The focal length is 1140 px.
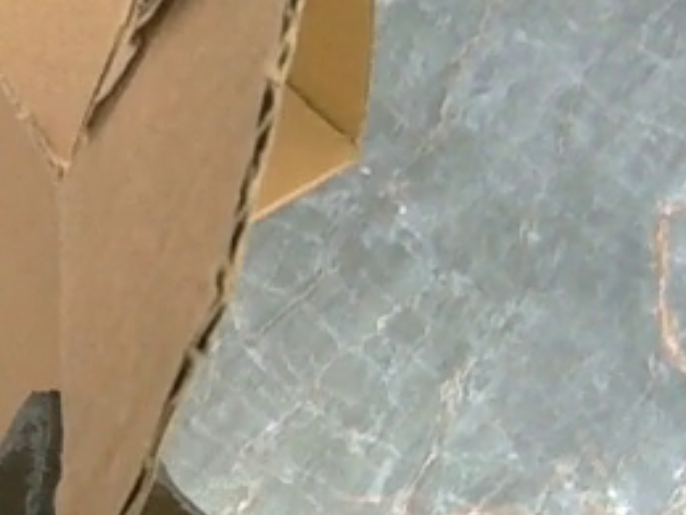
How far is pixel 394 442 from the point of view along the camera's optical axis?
489 millimetres

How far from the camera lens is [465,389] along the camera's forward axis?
0.51m

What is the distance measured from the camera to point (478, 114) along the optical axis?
0.56 m

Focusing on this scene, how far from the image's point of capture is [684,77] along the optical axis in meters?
0.61

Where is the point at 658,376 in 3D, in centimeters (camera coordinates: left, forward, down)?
(-13.4, 54.3, 5.3)

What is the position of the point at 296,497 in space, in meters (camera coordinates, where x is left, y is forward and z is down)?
(0.020, 0.467, 0.097)

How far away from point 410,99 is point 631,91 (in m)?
0.12

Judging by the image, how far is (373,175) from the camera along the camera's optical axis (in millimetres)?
529

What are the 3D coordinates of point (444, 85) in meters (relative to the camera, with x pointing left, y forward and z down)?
(-0.044, 0.558, -0.080)

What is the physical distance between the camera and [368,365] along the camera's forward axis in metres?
0.50

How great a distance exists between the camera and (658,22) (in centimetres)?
61.4

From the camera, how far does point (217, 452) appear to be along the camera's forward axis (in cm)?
46.2

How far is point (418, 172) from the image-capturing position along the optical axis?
53.7cm

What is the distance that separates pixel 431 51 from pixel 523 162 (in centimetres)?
6.8
